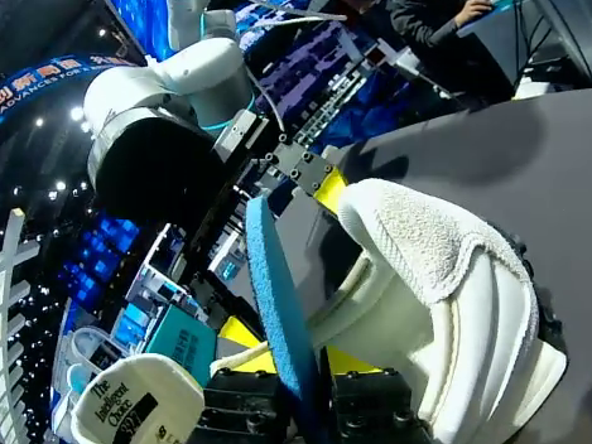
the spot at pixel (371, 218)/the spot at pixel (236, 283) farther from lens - the spot at pixel (236, 283)
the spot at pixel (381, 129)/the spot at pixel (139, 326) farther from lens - the spot at pixel (139, 326)
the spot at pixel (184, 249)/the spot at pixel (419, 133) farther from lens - the spot at pixel (419, 133)
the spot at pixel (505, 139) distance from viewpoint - 19.6 centimeters
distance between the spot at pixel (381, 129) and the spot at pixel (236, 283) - 217.8 centimeters
